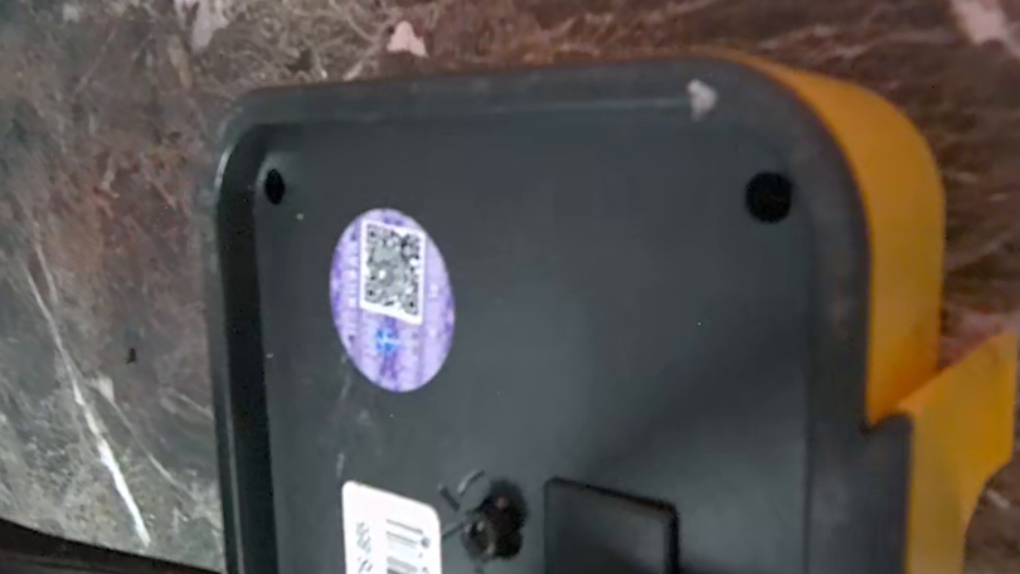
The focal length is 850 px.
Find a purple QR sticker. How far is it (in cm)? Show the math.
Location: (391, 290)
Edges: (391, 210), (391, 389)
Apparent size = 389 − 210 = 179 px
True size ≈ 2.2 cm
Distance from the camera = focal length × true size / apparent size = 850 × 2.2 / 179 = 10.4 cm
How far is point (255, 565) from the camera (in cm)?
12.8
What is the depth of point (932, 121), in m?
0.107
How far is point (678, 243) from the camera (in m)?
0.087
